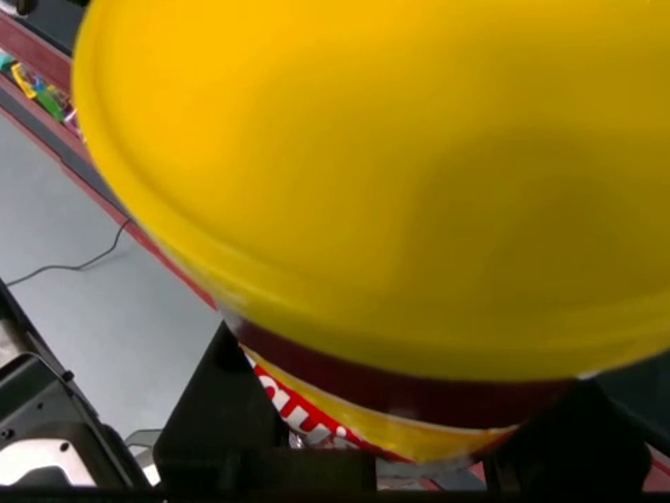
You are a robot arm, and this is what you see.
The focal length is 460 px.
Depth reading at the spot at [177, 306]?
It's 1.31 m away.
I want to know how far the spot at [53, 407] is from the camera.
About 0.41 m from the camera.
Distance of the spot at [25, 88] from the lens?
The depth is 1.03 m.
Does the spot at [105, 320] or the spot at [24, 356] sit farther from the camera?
Looks like the spot at [105, 320].
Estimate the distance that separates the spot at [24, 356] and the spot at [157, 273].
Somewhere around 0.98 m.
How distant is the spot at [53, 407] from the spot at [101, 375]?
It's about 0.94 m.
